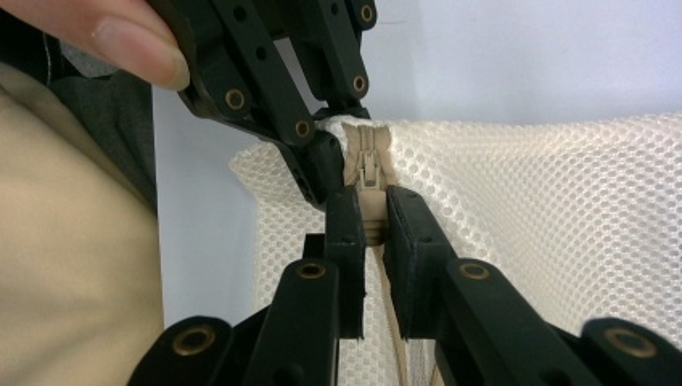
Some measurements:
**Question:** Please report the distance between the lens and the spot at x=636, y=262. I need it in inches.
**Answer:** It's roughly 5.8 inches from the lens.

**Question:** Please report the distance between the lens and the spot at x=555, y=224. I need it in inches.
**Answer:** It's roughly 5.8 inches from the lens.

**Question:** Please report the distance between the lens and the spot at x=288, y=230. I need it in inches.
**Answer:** It's roughly 5.8 inches from the lens.

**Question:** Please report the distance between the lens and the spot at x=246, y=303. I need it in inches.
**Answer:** It's roughly 6.3 inches from the lens.

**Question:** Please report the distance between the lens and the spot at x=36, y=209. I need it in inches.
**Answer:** It's roughly 7.1 inches from the lens.

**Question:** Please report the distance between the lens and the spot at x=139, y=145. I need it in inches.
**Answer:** It's roughly 8.6 inches from the lens.

